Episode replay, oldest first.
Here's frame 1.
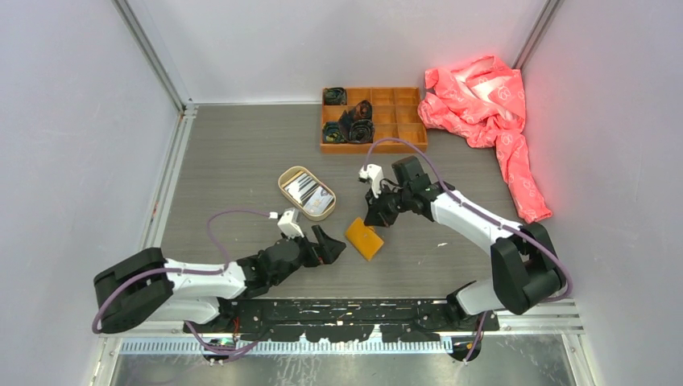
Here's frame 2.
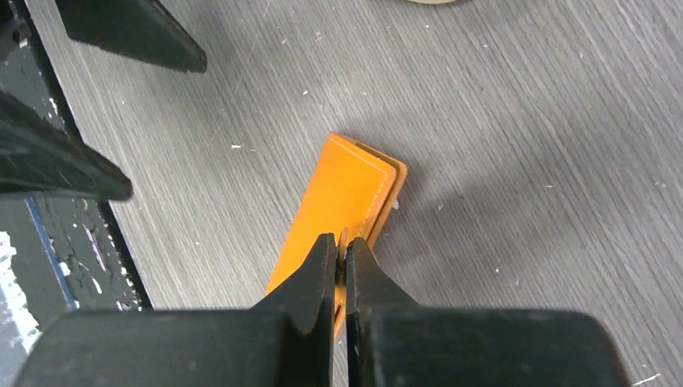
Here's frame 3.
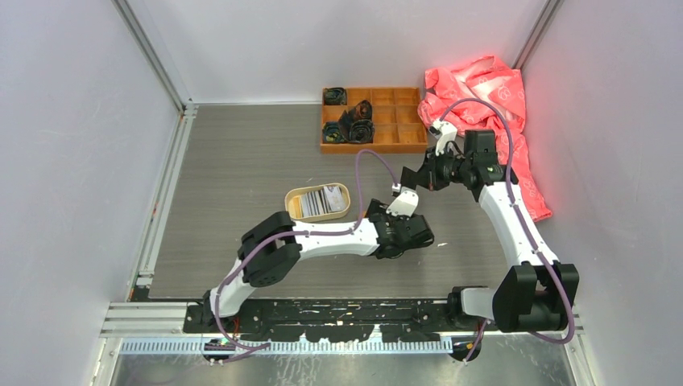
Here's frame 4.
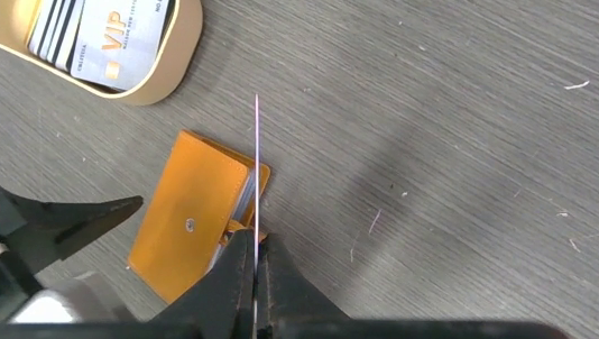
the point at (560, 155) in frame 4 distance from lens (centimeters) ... 28
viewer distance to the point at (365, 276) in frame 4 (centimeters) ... 31
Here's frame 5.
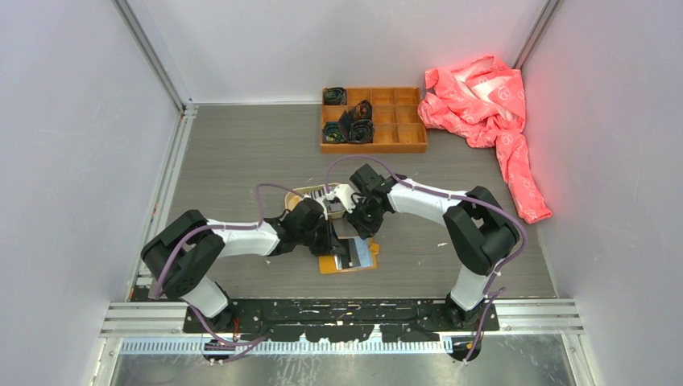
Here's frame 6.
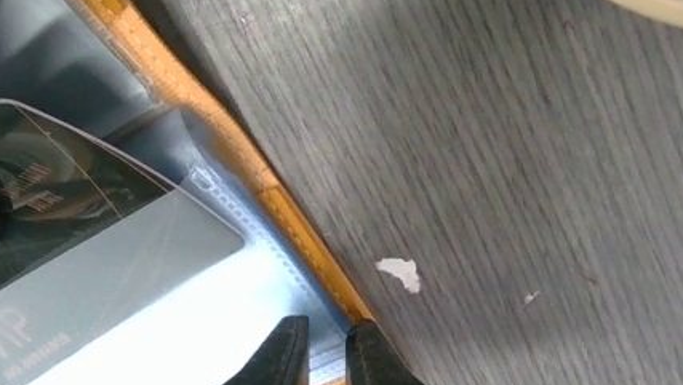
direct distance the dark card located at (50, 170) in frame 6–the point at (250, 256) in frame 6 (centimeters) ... 4
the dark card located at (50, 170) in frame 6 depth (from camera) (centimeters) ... 13
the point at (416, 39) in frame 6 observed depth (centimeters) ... 13
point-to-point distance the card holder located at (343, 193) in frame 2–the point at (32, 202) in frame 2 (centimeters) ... 28
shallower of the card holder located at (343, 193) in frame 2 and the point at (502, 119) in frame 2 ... card holder located at (343, 193) in frame 2
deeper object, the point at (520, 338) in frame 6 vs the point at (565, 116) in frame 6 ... point at (520, 338) in frame 6
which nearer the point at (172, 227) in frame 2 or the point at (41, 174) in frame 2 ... point at (41, 174) in frame 2
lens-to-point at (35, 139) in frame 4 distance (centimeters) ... 39
